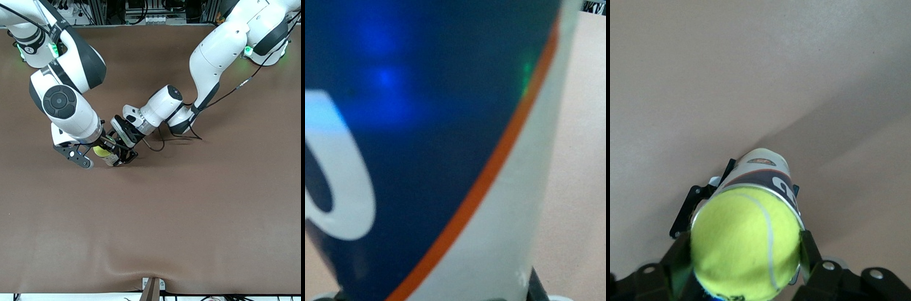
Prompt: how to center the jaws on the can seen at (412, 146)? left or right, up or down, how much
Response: 0.2 cm to the left and 7.8 cm up

